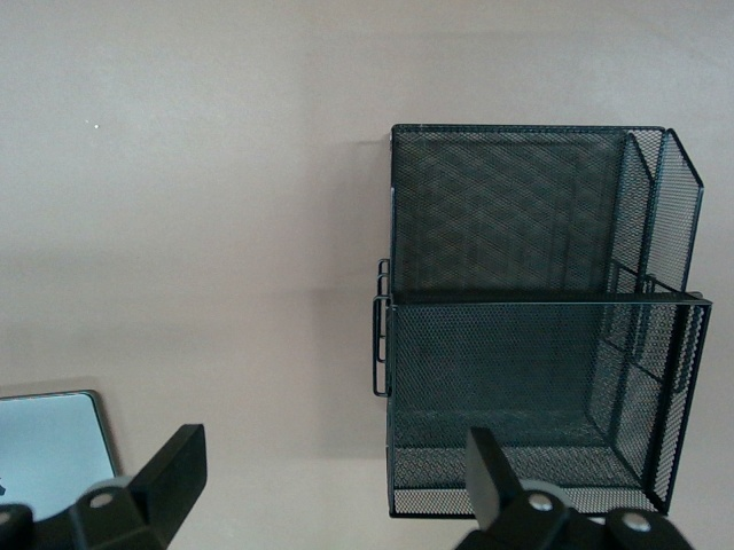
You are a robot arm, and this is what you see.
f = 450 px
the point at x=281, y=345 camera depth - 50.8 centimetres
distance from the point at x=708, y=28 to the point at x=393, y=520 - 64.4 centimetres
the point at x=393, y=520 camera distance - 57.0 centimetres
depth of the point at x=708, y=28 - 42.3 centimetres
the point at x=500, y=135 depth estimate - 44.8 centimetres
